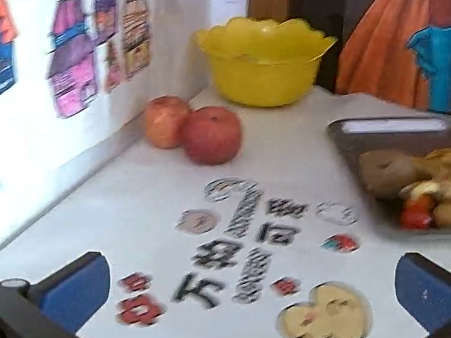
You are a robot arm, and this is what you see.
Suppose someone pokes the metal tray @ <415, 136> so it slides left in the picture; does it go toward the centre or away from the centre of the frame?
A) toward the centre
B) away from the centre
A) toward the centre
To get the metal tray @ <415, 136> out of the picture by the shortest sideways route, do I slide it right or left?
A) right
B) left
A) right
